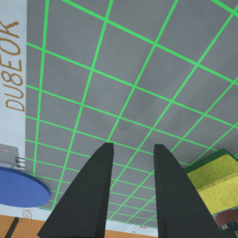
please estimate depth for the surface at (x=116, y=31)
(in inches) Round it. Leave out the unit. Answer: 4
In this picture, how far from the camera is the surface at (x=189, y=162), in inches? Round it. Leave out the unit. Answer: 6
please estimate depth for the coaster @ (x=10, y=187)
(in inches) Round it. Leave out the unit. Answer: 8
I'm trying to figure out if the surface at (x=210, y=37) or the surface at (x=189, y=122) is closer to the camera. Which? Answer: surface at (x=210, y=37)
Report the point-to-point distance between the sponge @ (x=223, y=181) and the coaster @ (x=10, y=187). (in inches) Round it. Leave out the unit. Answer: 9
